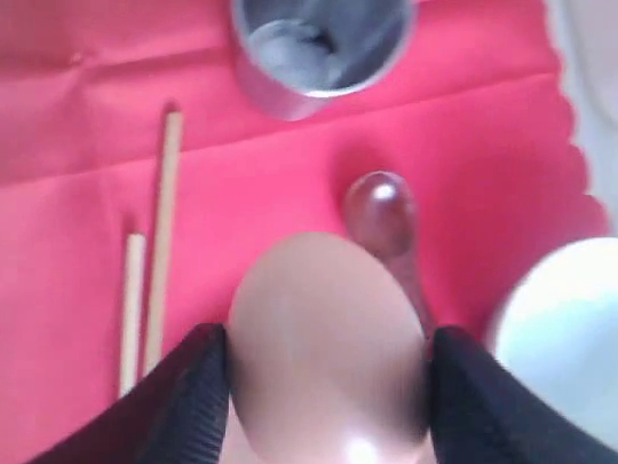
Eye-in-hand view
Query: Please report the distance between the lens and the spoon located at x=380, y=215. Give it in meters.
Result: 0.304 meters from the camera.
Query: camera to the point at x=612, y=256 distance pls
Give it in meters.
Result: The point at x=612, y=256 sits about 0.307 meters away.
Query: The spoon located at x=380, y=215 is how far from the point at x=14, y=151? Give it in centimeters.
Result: About 18.4 centimeters, straight-line.
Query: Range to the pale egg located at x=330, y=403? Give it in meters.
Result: 0.104 meters or so.
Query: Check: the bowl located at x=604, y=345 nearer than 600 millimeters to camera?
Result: Yes
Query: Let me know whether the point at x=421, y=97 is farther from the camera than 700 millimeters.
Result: No
